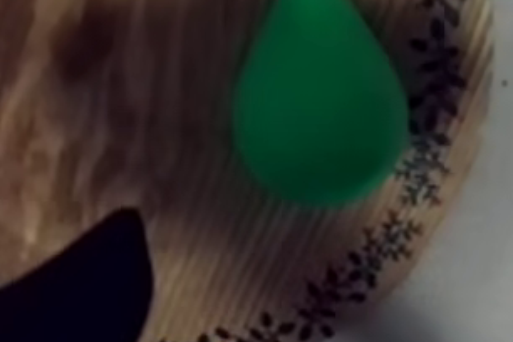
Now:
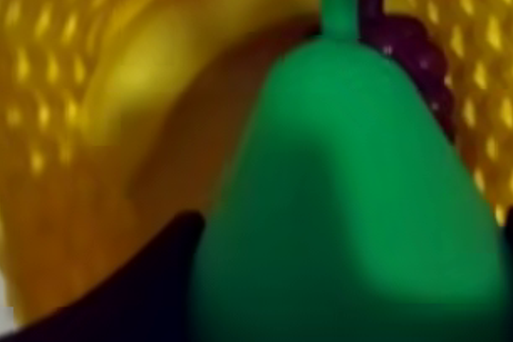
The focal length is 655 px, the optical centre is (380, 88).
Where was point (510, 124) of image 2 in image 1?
out of view
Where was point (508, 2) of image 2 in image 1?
out of view
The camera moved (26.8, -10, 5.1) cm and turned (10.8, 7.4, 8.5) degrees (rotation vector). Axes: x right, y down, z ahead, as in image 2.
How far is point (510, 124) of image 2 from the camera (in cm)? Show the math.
Same point in image 1: out of view, so can't triangulate
Depth ≈ 23.5 cm
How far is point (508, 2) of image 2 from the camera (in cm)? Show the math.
Same point in image 1: out of view, so can't triangulate
Depth ≈ 22.1 cm
